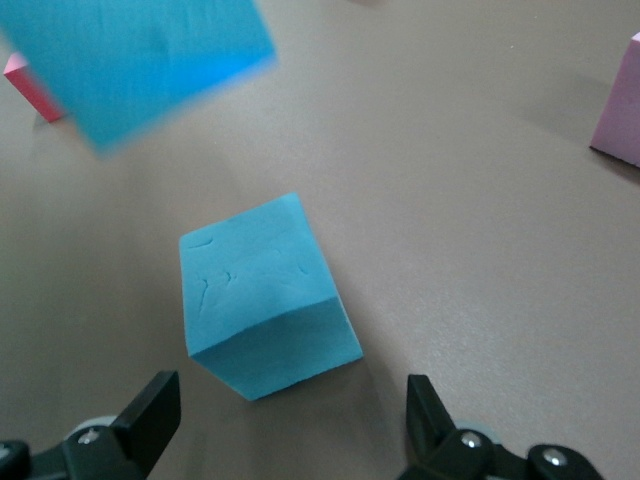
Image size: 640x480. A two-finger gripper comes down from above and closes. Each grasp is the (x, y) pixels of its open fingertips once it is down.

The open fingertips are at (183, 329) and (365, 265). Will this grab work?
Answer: Yes

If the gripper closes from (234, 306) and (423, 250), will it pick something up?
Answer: No

